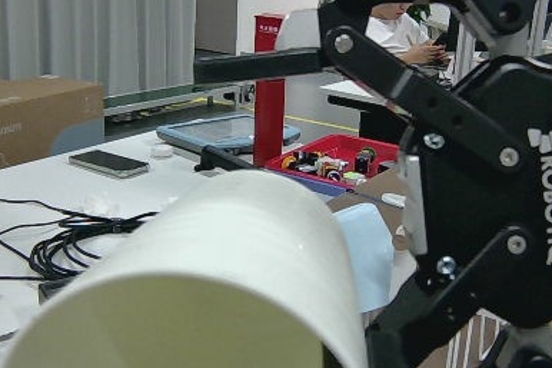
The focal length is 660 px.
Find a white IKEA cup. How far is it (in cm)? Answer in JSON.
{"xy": [199, 325], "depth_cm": 18.6}
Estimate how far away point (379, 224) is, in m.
0.583
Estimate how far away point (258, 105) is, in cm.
139.8
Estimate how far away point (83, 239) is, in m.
1.029
